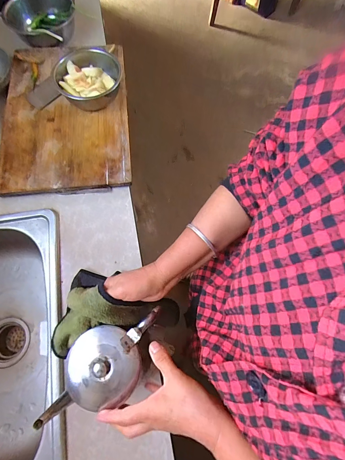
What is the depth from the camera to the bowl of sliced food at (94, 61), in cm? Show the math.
Edges: (53, 76), (121, 76)
Physical size across the view ≈ 17.7 cm
Apparent size = 121 - 53 = 68 px
Focal length ≈ 250 px
Distance = focal length · physical size / apparent size = 250 · 17.7 / 68 = 65.1 cm
